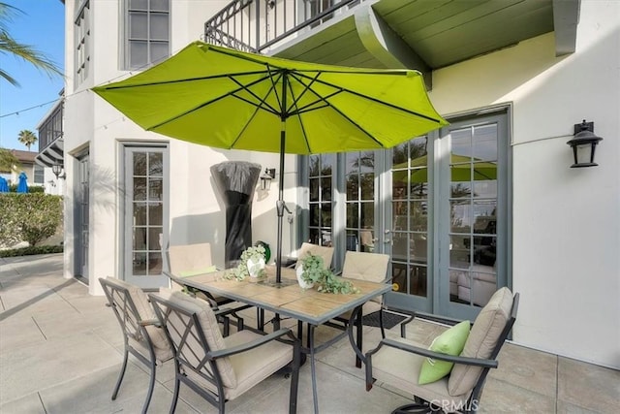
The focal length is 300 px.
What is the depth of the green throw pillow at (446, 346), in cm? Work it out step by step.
Opposite edges: (462, 321), (427, 384)
Real size ≈ 41.5 cm
Size in pixels = sqrt((462 - 427)^2 + (384 - 321)^2) = 72 px
Distance from the camera = focal length * real size / size in pixels = 300 * 41.5 / 72 = 172.9 cm
